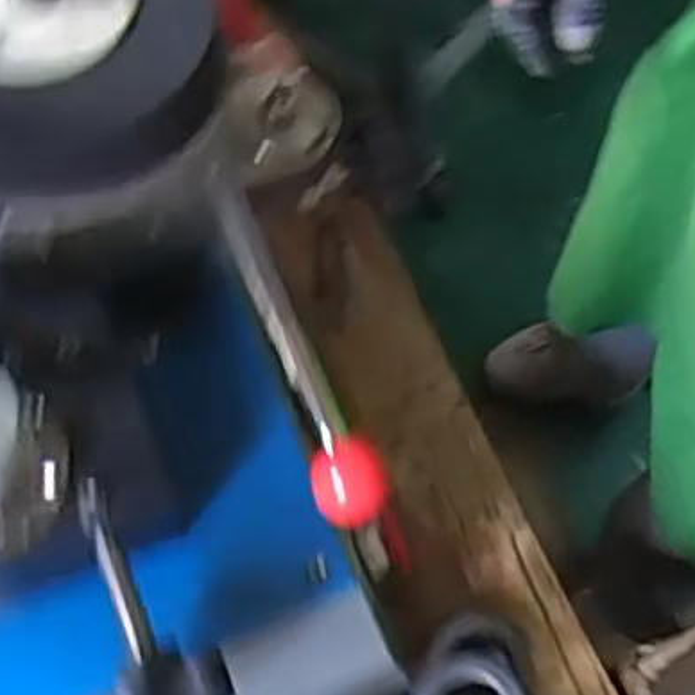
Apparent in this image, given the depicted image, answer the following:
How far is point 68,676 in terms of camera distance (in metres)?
0.521

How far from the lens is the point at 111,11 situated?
1.296 ft

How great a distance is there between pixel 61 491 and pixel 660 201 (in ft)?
1.549

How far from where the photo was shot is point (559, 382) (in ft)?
4.607

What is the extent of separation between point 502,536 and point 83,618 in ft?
1.002

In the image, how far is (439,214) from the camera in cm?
151.1

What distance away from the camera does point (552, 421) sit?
1389 millimetres

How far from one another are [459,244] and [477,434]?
812 millimetres

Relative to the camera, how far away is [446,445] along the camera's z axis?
756mm

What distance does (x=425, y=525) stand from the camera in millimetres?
739

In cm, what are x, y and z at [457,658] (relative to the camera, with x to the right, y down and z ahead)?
(6.8, 18.7, 63.8)

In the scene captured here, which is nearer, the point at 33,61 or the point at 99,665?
the point at 33,61

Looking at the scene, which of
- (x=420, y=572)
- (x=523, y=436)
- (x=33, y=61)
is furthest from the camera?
(x=523, y=436)

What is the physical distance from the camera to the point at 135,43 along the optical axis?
395 millimetres

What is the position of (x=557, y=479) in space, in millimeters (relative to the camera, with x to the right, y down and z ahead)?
(276, 172, 1356)

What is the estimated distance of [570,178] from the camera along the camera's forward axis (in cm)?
157.1

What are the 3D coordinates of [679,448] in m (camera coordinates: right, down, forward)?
(0.253, 0.078, 0.779)

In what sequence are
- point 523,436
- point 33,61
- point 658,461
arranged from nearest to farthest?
point 33,61 → point 658,461 → point 523,436

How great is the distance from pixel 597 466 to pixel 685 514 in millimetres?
542

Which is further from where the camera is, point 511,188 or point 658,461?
point 511,188

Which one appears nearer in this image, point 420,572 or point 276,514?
point 276,514

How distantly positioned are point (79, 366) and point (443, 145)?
1.039 m

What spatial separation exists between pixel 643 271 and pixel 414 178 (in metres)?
0.687
